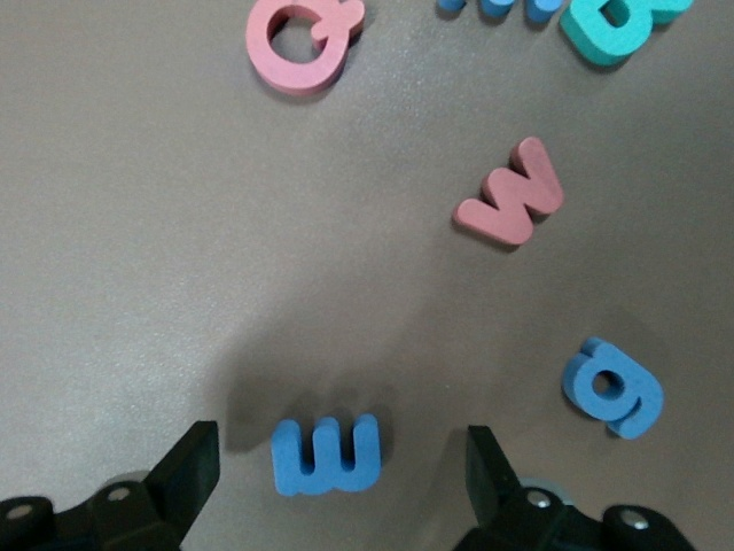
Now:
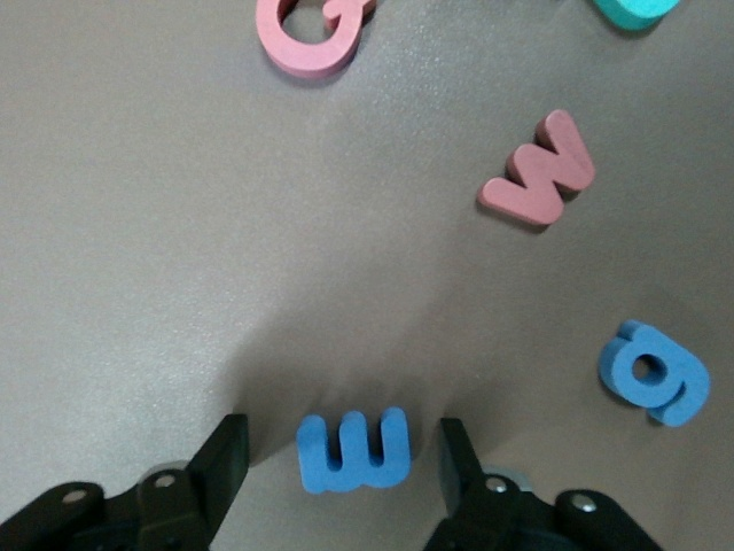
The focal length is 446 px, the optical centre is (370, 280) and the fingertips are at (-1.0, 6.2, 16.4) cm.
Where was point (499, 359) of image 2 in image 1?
[469, 371]
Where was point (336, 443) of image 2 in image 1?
[310, 448]
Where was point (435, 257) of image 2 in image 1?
[411, 271]
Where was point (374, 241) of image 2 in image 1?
[353, 254]
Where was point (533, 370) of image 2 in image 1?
[501, 382]
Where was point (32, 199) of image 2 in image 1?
[16, 200]
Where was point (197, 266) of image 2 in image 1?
[180, 272]
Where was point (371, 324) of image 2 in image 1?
[347, 333]
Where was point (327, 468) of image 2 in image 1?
[300, 472]
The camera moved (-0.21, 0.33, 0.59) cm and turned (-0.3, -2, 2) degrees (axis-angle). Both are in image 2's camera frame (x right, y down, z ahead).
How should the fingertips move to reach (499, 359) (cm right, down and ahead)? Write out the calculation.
Match in image 1: (469, 371)
Lens distortion: small, but there's too little parallax to triangulate reliably
Estimated depth ≈ 14.8 cm
Right of the camera = (x - centre x) · depth / focal length = (499 - 370) · 14.8 / 446 = 4.3 cm
Down from the camera = (y - centre y) · depth / focal length = (359 - 280) · 14.8 / 446 = 2.6 cm
From the fingertips = (right, down, depth) - fingertips = (4.3, 2.6, 14.8) - (-1.0, 6.2, 16.4) = (5.3, -3.6, -1.6) cm
Between the fingers? no
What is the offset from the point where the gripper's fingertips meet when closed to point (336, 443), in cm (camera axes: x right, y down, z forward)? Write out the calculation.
Match in image 1: (310, 448)
Lens distortion: small
With the camera's turn undone = (310, 448) rotated by (0.3, 2, -2) degrees = (332, 446)
Shift in x = 332 - 336 = -4 px, too small to triangulate
Estimated depth ≈ 15.1 cm
Right of the camera = (x - centre x) · depth / focal length = (336 - 370) · 15.1 / 446 = -1.2 cm
Down from the camera = (y - centre y) · depth / focal length = (443 - 280) · 15.1 / 446 = 5.5 cm
From the fingertips = (right, down, depth) - fingertips = (-1.2, 5.5, 15.1) - (-1.0, 6.2, 16.4) = (-0.2, -0.7, -1.3) cm
Between the fingers? yes
